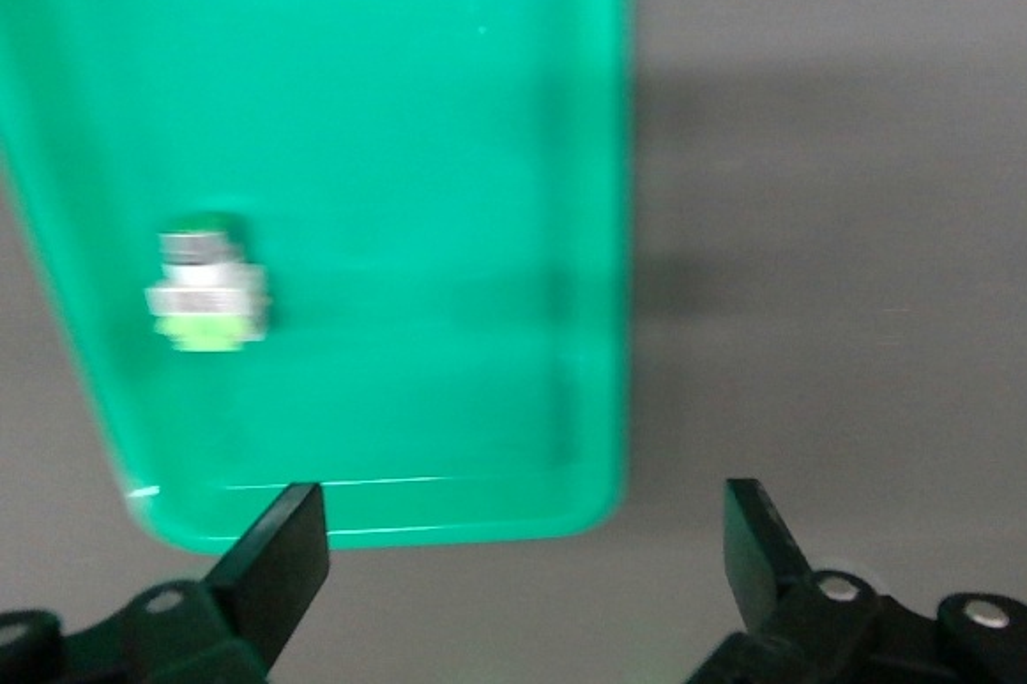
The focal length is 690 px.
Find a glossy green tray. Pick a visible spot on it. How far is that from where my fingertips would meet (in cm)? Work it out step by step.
Where the fingertips would meet: at (528, 526), depth ≈ 16.4 cm
Glossy green tray: at (375, 75), depth ≈ 30.9 cm
Ahead = object depth - fingertip depth = 30.9 - 16.4 = 14.5 cm
Right of the fingertips ≈ -7.8 cm
Down from the fingertips ≈ -14.9 cm
Total distance = √(ahead² + right² + down²) = √(14.5² + (-7.8)² + (-14.9)²) = 22.2 cm
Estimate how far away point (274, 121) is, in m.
0.315
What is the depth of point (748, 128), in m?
0.329
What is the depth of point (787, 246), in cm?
35.6
